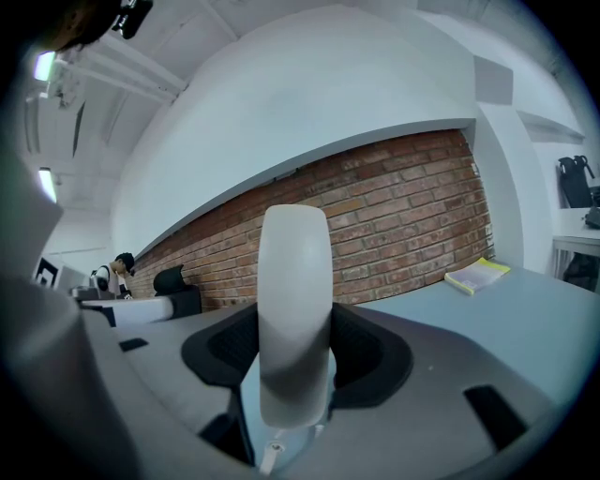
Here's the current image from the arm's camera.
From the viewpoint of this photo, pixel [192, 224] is 87.7 cm away.
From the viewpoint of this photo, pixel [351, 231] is 58.0 cm away.
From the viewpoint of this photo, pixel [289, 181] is 64.6 cm away.
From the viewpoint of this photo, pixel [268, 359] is 7.4 cm away.
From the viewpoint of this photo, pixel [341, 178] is 57.6 cm away.
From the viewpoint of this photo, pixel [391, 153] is 50.0 cm away.
